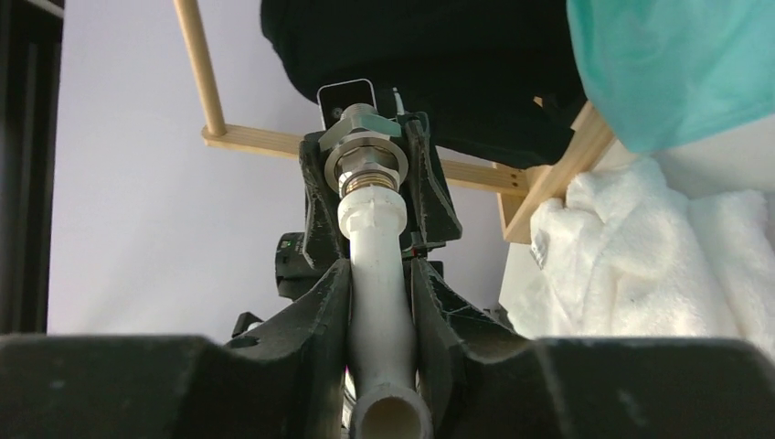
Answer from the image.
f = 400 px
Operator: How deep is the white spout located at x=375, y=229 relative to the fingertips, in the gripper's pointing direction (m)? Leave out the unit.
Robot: 0.008
